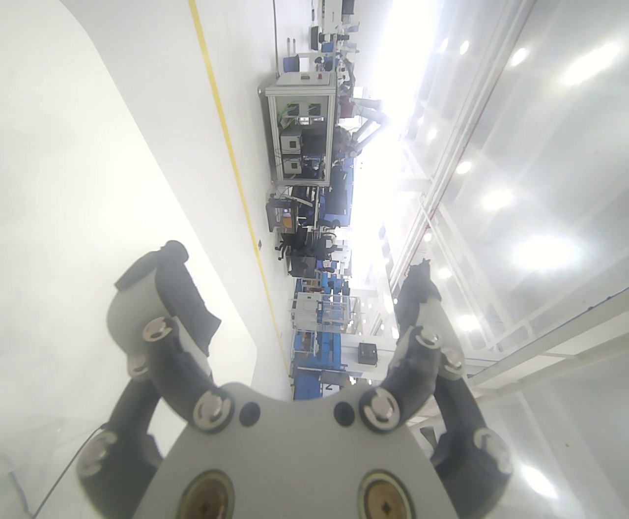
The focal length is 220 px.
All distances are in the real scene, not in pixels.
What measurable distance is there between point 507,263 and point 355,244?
10.542 feet

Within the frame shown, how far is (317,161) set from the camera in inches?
132.40

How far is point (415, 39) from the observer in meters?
5.024

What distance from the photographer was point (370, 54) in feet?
16.866

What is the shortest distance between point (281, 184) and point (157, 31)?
7.628 ft

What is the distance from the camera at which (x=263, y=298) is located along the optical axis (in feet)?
10.836

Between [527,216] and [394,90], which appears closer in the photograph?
[527,216]

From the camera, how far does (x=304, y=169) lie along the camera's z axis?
3.403 m

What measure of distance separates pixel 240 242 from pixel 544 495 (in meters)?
5.966

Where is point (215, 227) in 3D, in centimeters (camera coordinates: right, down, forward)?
(-72.9, -25.4, 183.4)

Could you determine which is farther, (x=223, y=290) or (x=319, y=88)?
(x=319, y=88)

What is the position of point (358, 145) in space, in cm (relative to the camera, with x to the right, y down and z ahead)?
(87.1, -174.3, 341.6)

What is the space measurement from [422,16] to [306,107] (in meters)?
4.692

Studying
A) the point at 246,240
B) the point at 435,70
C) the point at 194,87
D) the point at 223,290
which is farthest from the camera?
the point at 435,70

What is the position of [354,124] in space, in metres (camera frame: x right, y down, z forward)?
(0.826, -2.113, 3.486)

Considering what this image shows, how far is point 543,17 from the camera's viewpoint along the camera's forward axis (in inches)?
134.12

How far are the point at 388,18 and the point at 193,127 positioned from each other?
604.8 cm

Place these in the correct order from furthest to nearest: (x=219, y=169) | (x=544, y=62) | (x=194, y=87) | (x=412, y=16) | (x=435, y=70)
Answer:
(x=435, y=70) → (x=412, y=16) → (x=544, y=62) → (x=219, y=169) → (x=194, y=87)

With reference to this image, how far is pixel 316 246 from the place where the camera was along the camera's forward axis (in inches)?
179.15

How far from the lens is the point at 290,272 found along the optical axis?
5.083 m

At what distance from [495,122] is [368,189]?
2568 mm

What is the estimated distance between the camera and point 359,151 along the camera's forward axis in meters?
3.451

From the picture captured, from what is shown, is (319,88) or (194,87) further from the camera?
(319,88)
